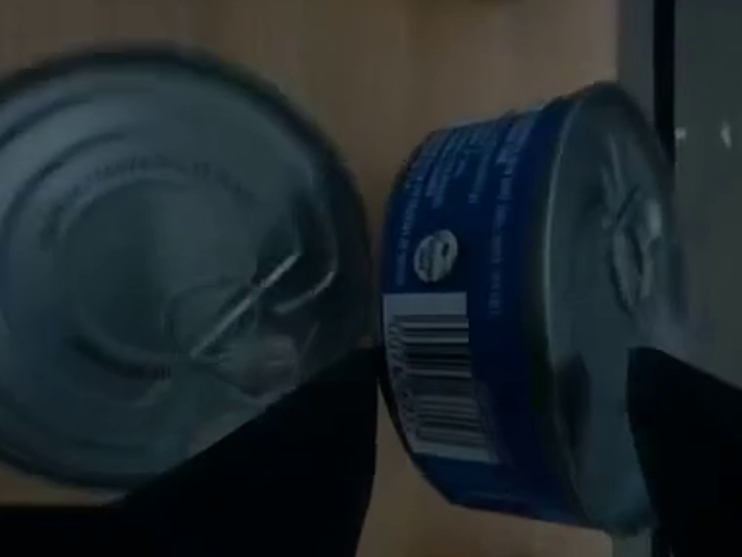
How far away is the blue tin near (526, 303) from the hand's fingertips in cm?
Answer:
2.1
